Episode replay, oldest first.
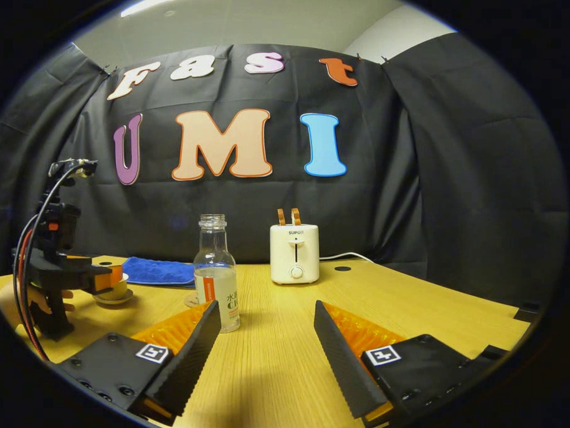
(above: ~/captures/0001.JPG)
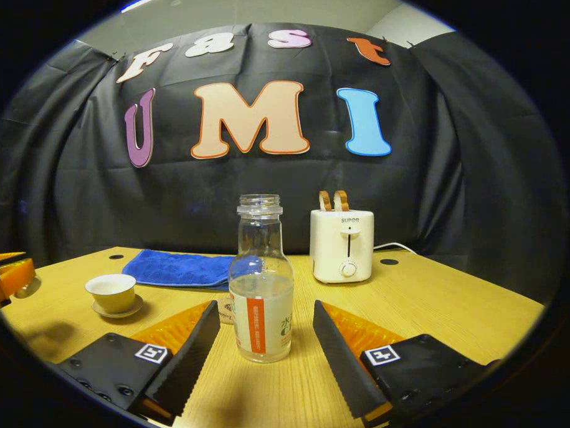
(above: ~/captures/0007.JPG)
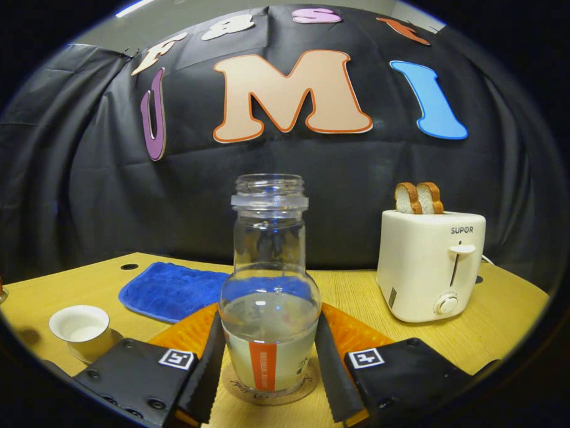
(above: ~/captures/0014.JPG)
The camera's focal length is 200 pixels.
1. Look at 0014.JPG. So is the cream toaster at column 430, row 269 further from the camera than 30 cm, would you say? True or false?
False.
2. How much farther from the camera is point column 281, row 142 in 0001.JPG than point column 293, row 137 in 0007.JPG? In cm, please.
13.0
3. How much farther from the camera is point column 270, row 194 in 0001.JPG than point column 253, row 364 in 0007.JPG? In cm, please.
55.4
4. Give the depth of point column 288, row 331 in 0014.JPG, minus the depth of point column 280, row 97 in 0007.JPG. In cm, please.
-47.7
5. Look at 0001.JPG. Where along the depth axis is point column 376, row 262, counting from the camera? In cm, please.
77.1
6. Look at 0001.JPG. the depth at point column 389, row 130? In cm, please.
74.2
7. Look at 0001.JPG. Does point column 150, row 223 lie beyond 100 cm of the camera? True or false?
False.
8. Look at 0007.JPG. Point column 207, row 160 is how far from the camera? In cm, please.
58.8
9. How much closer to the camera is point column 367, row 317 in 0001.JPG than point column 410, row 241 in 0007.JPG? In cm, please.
34.9
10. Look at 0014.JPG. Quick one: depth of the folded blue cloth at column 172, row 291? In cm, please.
27.7
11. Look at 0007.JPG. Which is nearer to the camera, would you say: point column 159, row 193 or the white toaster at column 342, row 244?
white toaster at column 342, row 244
